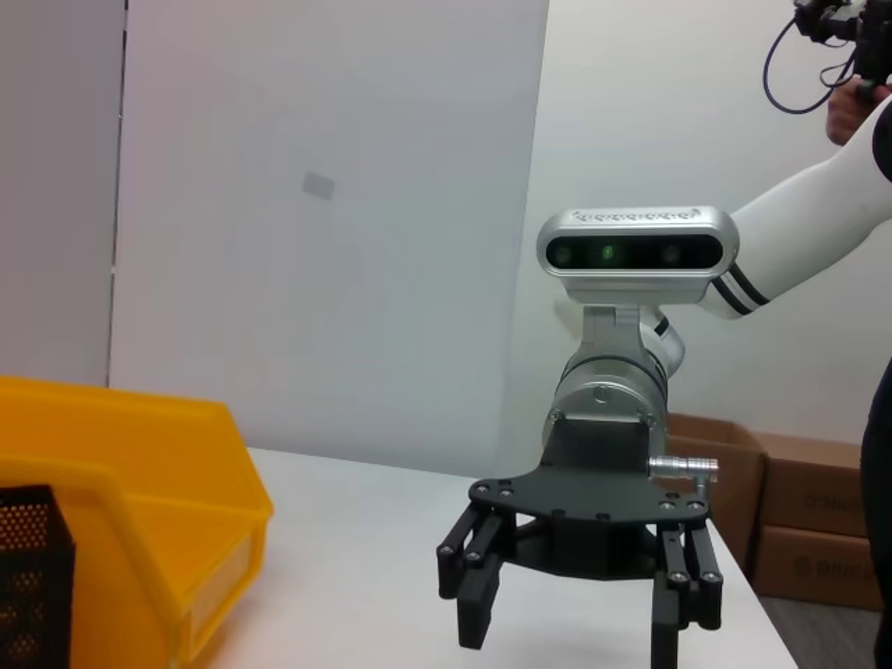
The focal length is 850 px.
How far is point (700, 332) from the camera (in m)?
2.792
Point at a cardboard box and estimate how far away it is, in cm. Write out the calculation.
Pixel: (803, 565)
Opposite edges: (816, 601), (825, 534)
Span in the image = √((825 - 816)² + (601 - 534)²) = 68 px
Actual span ≈ 20.1 cm
Depth = focal length · actual span / span in the image = 850 · 20.1 / 68 = 251.2 cm
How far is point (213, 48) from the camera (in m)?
0.819
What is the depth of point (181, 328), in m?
0.859
